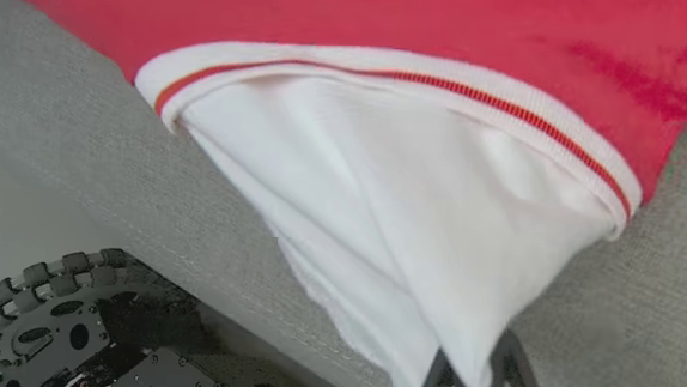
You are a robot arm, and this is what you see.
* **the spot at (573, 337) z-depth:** 16.7 centimetres
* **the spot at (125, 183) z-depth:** 27.0 centimetres
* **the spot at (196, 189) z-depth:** 25.0 centimetres
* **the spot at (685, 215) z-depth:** 15.7 centimetres
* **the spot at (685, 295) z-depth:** 15.4 centimetres
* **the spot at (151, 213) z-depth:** 26.2 centimetres
